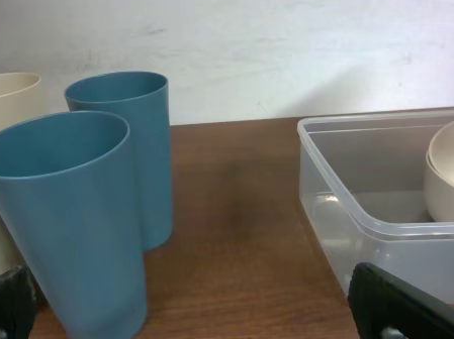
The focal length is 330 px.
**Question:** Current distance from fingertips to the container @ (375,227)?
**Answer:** Approx. 17.5cm

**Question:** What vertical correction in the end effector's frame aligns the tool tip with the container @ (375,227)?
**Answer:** 6.2cm down

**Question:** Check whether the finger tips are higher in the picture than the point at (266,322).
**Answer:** Yes

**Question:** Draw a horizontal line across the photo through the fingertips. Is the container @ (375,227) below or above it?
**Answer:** Above

